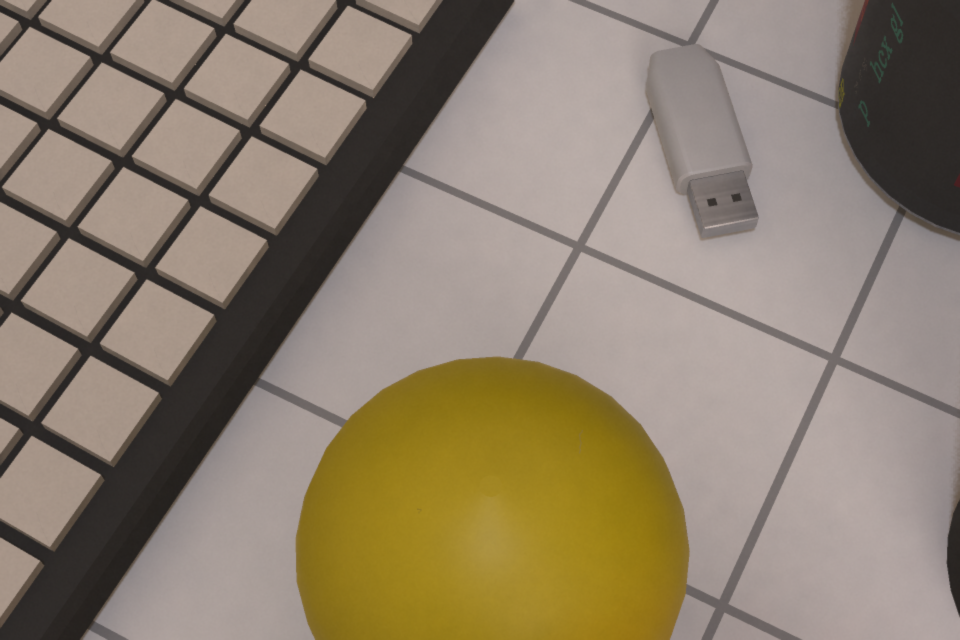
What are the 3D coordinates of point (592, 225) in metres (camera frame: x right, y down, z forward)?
(0.024, -0.020, 0.332)

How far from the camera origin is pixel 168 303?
30.6 cm

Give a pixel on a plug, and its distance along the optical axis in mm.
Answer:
(702, 138), 330 mm

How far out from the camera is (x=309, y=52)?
335 millimetres

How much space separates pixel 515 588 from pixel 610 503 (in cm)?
2.0

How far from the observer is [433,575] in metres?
0.234

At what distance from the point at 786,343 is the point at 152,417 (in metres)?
0.128

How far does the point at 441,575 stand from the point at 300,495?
0.257 feet

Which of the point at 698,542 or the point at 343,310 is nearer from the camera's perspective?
the point at 698,542

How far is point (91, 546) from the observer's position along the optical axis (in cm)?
28.8

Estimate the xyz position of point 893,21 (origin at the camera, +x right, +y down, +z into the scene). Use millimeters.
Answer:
(79, -57, 296)

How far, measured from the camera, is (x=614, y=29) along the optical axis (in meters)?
0.353

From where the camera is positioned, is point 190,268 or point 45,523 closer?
point 45,523

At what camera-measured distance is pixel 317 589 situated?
24.9 cm

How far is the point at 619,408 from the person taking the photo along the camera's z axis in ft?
0.856

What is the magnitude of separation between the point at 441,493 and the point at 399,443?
0.040ft

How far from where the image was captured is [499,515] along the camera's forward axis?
234 millimetres

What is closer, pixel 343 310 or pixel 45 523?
pixel 45 523
